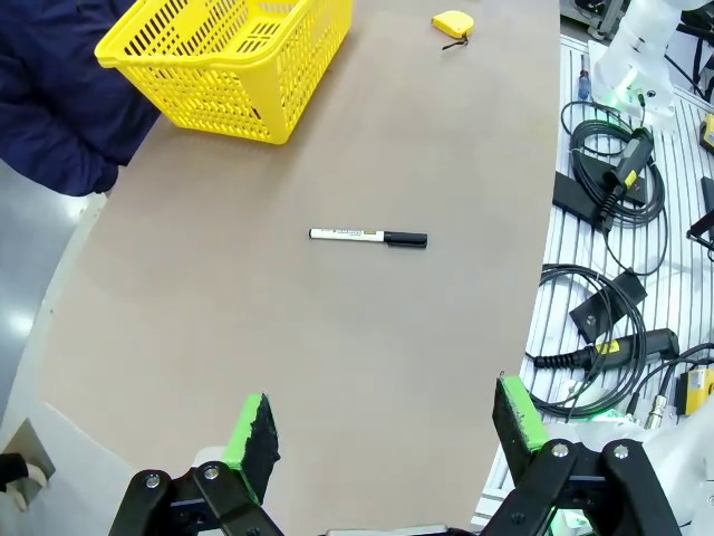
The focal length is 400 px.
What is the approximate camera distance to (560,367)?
20.68 inches

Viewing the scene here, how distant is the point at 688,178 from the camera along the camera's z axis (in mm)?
632

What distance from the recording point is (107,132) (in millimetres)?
627

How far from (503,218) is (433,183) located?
0.097m

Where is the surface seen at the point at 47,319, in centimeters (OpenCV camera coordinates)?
(-136.9, 21.6, 142.3)

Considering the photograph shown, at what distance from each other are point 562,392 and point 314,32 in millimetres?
595

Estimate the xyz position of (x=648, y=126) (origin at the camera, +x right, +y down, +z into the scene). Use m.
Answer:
(0.638, -0.313, 0.669)

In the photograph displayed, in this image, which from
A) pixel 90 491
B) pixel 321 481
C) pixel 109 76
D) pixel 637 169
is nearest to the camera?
pixel 321 481

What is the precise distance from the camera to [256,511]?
7.9cm

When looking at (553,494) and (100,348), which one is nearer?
(553,494)

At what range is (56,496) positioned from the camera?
114.9 cm

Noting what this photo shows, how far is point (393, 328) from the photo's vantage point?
0.432 meters

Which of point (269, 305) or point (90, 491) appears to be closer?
point (269, 305)

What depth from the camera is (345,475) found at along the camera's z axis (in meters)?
0.382

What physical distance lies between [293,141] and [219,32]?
0.859 ft

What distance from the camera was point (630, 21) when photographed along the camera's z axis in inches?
21.83

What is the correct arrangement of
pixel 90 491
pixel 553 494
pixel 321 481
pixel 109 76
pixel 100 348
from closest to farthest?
pixel 553 494 → pixel 321 481 → pixel 100 348 → pixel 109 76 → pixel 90 491

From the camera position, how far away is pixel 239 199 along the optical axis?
499 millimetres

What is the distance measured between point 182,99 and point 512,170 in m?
0.434

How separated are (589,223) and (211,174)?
612mm

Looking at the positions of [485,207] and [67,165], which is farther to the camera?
[67,165]

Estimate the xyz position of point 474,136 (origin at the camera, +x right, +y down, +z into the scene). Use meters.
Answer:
(0.163, -0.183, 0.511)

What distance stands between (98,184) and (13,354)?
139.5 centimetres
